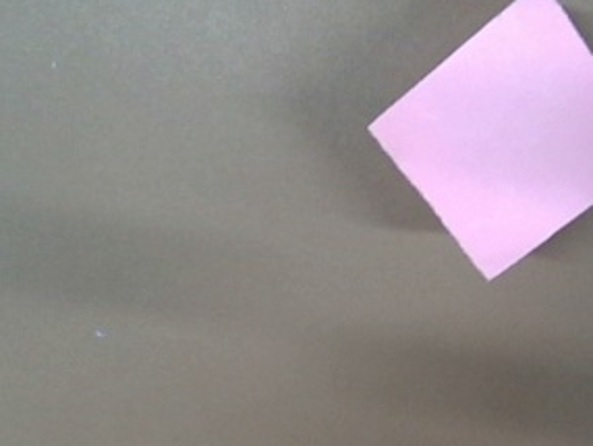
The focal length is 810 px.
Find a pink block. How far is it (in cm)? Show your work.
Position in the image: (519, 133)
Edges: (453, 54), (580, 213)
Span in the image = sqrt((580 - 453)^2 + (213 - 54)^2) = 203 px
True span: about 5.8 cm
Distance = focal length * true span / span in the image = 810 * 5.8 / 203 = 23.1 cm
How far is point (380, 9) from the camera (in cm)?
27.9
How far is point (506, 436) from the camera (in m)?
0.323
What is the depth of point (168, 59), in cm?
29.1
